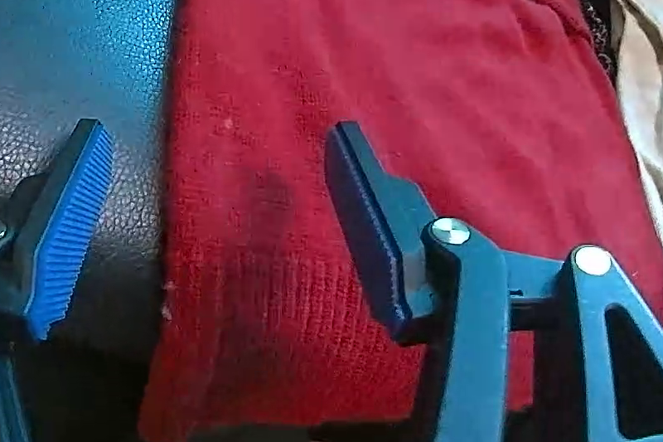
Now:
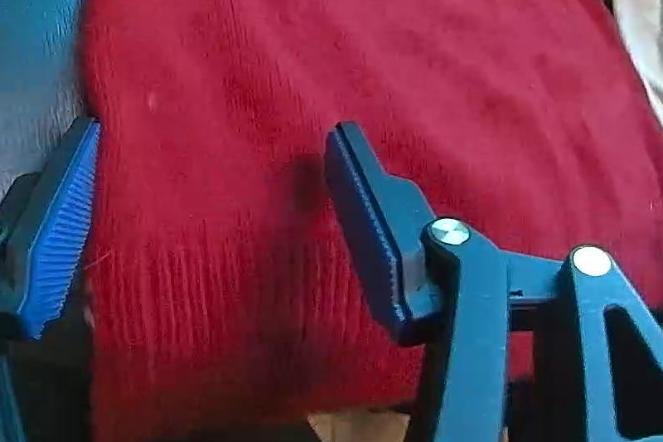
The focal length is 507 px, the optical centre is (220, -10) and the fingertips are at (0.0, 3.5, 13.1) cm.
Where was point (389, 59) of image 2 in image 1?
[425, 110]
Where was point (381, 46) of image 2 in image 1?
[419, 98]
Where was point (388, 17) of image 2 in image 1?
[426, 71]
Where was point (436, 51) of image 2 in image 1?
[463, 107]
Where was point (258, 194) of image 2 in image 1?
[310, 220]
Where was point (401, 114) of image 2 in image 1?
[431, 162]
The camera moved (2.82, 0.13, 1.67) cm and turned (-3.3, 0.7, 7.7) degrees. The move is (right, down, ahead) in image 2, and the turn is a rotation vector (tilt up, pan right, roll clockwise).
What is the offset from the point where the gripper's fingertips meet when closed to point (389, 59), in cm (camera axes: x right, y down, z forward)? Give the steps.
Match in image 1: (425, 110)
Lens distortion: too large to triangulate
Estimated depth ≈ 19.5 cm
Right of the camera ≈ 6.8 cm
Down from the camera ≈ 2.8 cm
Offset = (right, down, depth) - fingertips = (6.8, 2.8, 19.5) - (0.0, 3.5, 13.1) = (6.8, -0.7, 6.4) cm
Is that point where the fingertips would close? no
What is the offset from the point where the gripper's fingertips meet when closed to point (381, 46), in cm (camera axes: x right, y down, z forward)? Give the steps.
Match in image 1: (419, 98)
Lens distortion: too large to triangulate
Estimated depth ≈ 19.7 cm
Right of the camera ≈ 6.5 cm
Down from the camera ≈ 2.3 cm
Offset = (right, down, depth) - fingertips = (6.5, 2.3, 19.7) - (0.0, 3.5, 13.1) = (6.5, -1.2, 6.6) cm
Is that point where the fingertips would close? no
